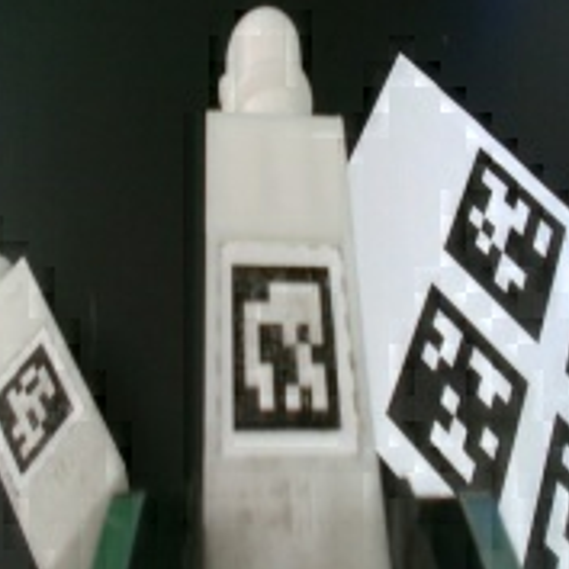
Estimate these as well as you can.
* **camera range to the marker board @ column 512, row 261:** 25 centimetres
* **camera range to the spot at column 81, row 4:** 27 centimetres
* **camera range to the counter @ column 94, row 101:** 25 centimetres
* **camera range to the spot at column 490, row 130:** 28 centimetres
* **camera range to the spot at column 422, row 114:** 28 centimetres
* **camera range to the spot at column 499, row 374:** 23 centimetres
